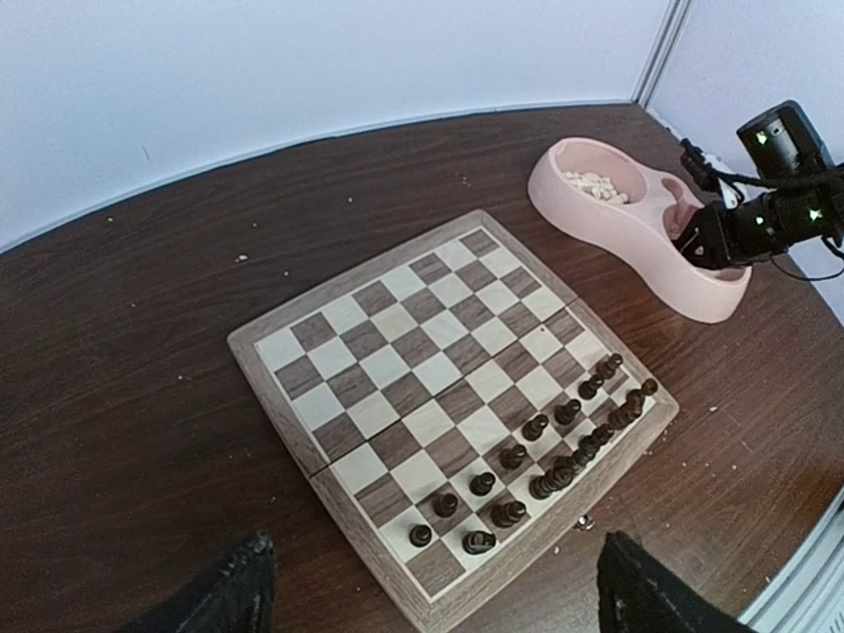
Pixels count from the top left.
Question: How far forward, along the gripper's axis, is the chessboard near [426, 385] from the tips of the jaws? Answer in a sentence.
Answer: The chessboard near [426, 385] lies ahead of the gripper tips, along the gripper axis, by 23.3 cm.

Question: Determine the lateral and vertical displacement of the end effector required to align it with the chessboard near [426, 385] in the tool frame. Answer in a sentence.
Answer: The alignment correction needed for the chessboard near [426, 385] in the gripper's frame is 0.9 cm left and 9.5 cm down.

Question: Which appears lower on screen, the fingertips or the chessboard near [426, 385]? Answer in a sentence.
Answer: The fingertips are lower in the picture.

